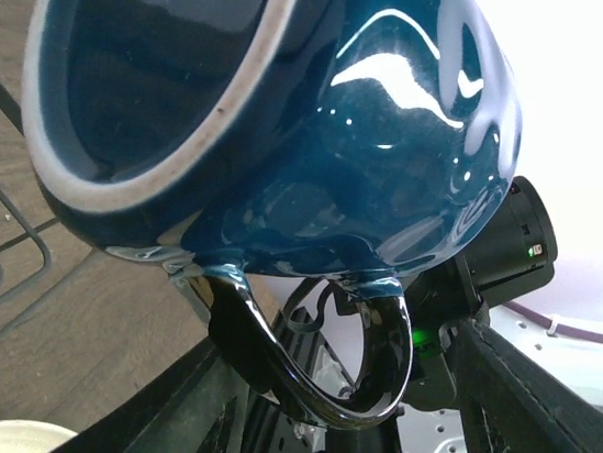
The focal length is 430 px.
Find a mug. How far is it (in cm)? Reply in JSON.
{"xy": [270, 100], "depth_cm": 5.2}
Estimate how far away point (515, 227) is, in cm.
24.3
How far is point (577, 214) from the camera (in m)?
0.628
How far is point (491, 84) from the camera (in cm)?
8.4
